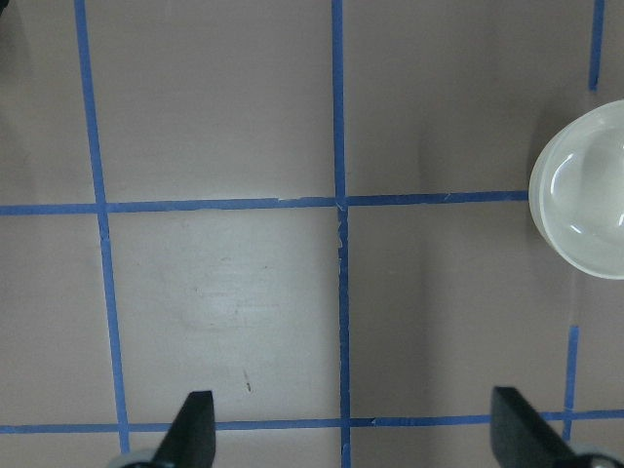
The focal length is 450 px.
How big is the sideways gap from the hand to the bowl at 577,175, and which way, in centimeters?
right by 24.4cm
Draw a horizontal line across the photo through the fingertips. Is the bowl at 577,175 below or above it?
above
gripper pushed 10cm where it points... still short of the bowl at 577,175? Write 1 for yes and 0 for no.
1
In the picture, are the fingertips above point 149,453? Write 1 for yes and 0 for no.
1
